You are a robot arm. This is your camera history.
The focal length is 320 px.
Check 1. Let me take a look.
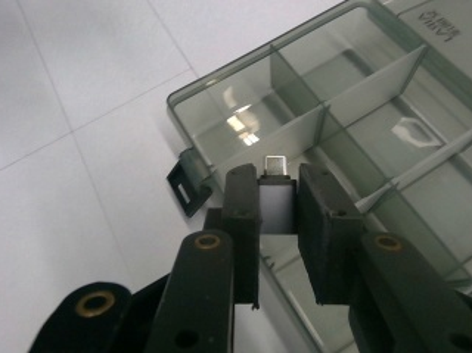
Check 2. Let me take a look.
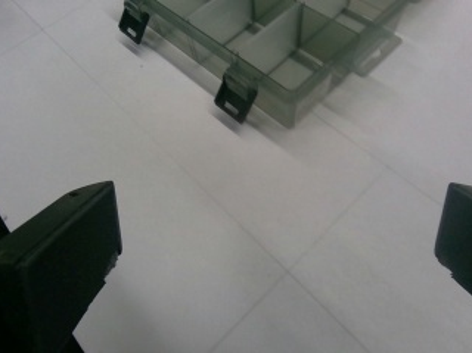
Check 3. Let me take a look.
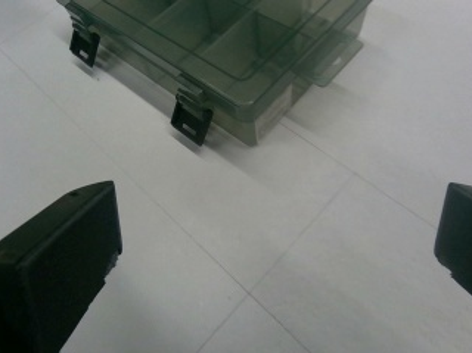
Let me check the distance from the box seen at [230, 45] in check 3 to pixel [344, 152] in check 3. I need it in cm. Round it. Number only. 10
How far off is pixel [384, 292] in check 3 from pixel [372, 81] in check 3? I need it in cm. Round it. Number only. 14
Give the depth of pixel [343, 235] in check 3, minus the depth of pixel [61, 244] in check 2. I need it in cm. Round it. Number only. 11
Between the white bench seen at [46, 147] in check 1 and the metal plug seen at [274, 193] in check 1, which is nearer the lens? metal plug
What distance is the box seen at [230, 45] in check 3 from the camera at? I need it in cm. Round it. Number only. 20
